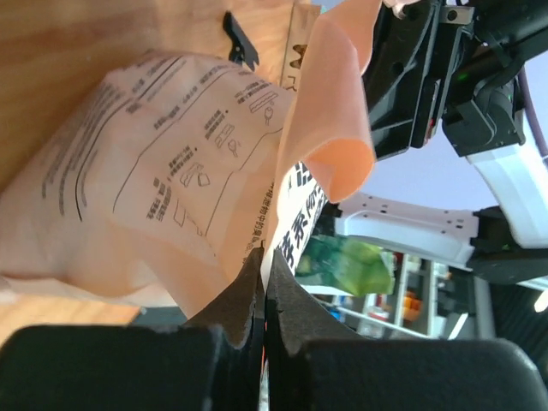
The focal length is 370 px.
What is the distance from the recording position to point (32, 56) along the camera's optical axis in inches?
8.28

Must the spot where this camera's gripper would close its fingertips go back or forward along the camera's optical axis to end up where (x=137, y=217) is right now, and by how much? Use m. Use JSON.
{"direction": "forward", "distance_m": 0.024}

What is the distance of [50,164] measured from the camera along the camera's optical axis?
0.199 metres

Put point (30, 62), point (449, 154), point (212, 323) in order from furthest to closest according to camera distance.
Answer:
point (449, 154) > point (30, 62) > point (212, 323)

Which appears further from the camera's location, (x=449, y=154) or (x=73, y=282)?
(x=449, y=154)

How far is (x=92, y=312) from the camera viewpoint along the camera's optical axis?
1.037 feet

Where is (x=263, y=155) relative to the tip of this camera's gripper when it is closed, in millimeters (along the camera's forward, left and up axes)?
(35, 2, 44)

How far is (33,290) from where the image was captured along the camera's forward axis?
20.6 cm

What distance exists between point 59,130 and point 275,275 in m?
0.186

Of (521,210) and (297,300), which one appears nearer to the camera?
(297,300)

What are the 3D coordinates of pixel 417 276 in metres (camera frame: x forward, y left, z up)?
(4.629, -1.790, -0.894)

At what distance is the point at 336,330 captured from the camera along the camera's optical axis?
77 mm

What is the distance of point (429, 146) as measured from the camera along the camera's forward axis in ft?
2.695

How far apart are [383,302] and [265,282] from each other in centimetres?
486.6

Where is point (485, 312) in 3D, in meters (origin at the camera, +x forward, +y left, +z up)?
(4.171, -2.394, -1.215)

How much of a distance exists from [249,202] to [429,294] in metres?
4.744

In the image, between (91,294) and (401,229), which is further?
(401,229)

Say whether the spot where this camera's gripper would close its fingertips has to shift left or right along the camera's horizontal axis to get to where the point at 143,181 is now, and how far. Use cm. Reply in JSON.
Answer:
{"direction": "left", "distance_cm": 5.9}

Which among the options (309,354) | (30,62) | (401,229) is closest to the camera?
(309,354)

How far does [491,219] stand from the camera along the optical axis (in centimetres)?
51.3

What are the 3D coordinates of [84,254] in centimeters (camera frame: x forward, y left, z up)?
(18.6, 9.6, -2.5)

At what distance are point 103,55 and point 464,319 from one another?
478.6 cm

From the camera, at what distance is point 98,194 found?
177 millimetres

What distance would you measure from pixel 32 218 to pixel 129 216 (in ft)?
0.207

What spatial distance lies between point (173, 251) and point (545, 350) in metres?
4.591

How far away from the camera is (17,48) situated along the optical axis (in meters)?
0.201

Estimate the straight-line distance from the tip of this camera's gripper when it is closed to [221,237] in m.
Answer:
0.025
